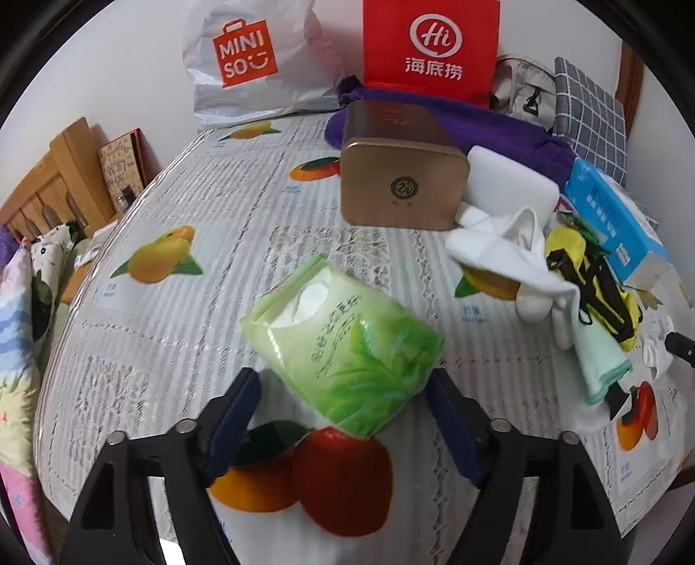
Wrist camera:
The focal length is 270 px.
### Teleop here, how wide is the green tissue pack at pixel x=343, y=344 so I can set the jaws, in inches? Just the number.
2.7

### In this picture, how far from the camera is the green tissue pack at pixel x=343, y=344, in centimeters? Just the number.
9.3

